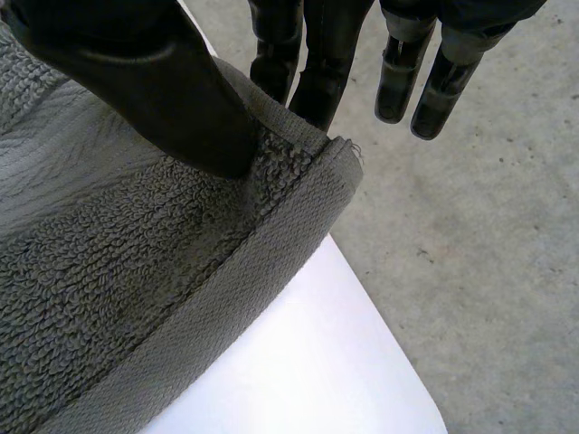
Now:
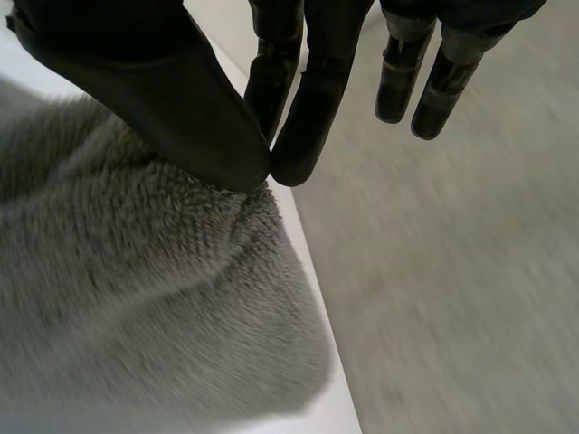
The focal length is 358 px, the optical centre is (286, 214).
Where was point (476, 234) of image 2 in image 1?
out of view
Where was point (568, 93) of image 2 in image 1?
out of view
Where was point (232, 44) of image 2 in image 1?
out of view
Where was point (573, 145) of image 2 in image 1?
out of view
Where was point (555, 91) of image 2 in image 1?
out of view
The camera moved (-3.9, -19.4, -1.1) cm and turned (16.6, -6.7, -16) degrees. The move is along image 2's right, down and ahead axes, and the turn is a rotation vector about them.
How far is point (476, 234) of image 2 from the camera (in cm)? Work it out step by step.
Same point in image 1: out of view, so can't triangulate
Depth ≈ 59.3 cm
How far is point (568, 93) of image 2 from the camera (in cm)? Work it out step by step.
Same point in image 1: out of view, so can't triangulate
Depth ≈ 59.1 cm
